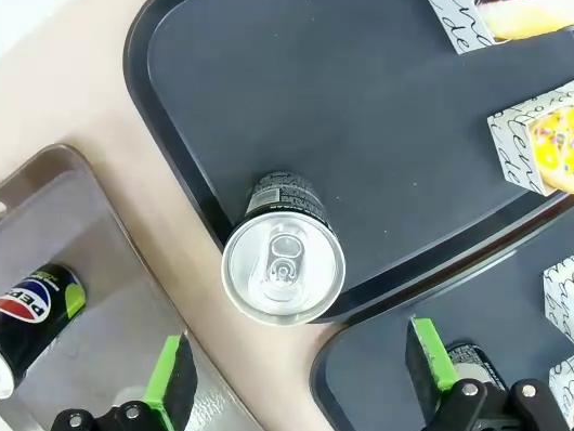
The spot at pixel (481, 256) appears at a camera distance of 28.8 centimetres.
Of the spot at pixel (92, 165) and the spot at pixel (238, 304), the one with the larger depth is the spot at pixel (92, 165).
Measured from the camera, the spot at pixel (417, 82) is 25.0 centimetres away.
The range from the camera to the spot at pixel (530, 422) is 7.3 centimetres.
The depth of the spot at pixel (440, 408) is 8.6 centimetres.
